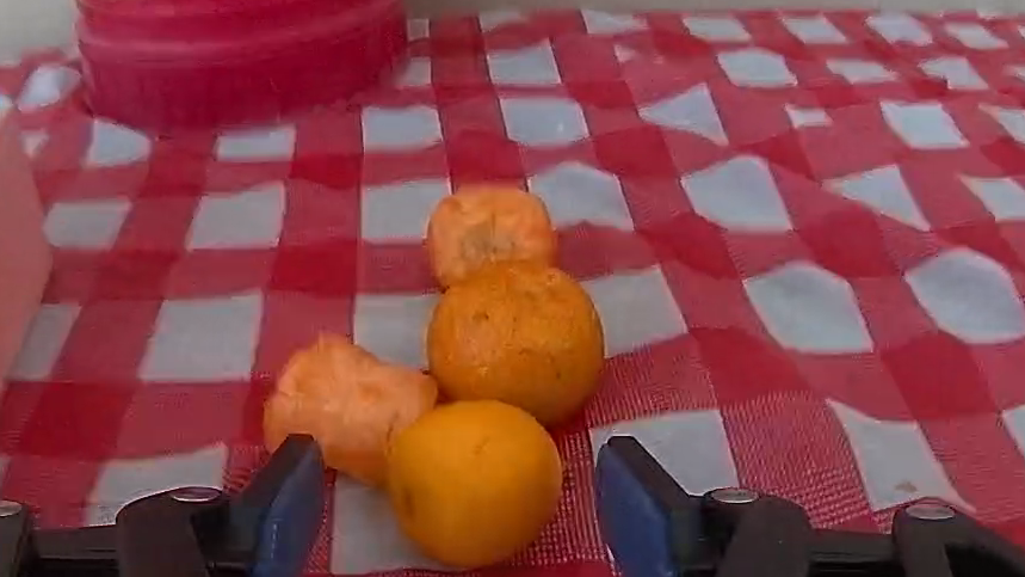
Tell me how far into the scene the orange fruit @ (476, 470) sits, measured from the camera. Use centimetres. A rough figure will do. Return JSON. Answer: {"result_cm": 15}
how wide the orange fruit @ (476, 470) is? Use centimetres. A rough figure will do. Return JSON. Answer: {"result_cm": 3}
